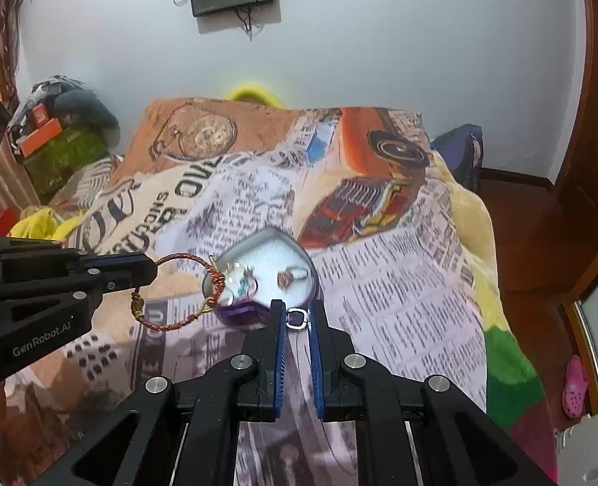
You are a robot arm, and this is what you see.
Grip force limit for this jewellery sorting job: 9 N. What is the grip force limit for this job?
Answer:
The grip force limit for this job is 9 N.
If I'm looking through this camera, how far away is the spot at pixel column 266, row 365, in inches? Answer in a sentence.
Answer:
That's 3.2 inches.
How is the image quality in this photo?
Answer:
The scene is lit well enough to make out the main objects, but the picture looks a little soft and fine details are not crisp.
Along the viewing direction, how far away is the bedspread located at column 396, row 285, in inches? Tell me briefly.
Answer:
Depth: 9.4 inches.
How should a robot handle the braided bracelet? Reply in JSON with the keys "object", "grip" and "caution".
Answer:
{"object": "braided bracelet", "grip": "pinch the band gently", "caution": "avoid pulling hard or snagging the braid"}
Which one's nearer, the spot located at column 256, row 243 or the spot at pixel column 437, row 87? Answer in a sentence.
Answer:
The spot located at column 256, row 243 is in front.
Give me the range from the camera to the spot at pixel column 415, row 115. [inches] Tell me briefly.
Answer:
About 24.6 inches from the camera.
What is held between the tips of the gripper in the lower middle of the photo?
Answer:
a ring with a dark stone
